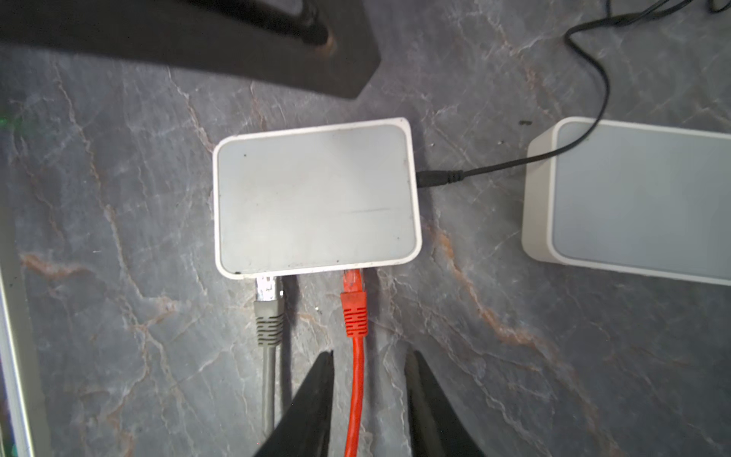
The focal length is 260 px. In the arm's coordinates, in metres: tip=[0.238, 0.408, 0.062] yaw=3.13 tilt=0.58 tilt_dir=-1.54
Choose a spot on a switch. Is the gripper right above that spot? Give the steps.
Switch: at (316, 193)
Where the gripper would land: (368, 330)
Error right in the image ≈ -0.027 m
Error up in the image ≈ 0.068 m
Image right, in the arm's axes = (cos(yaw), sin(yaw)) = (cos(3.13), sin(3.13)) = (-1.000, 0.012)
Image up, in the arm's axes = (-sin(yaw), cos(yaw)) = (-0.012, -1.000)
Move = error right · image right + error up · image up = -0.027 · (-1.000, 0.012) + 0.068 · (-0.012, -1.000) = (0.026, -0.068) m
New position = tip + move = (0.238, 0.408) + (0.026, -0.068) = (0.264, 0.340) m
Distance to move = √(0.026² + (-0.068)²) = 0.073 m
Lined up (within 0.02 m)? 0.073 ≥ 0.02, so no
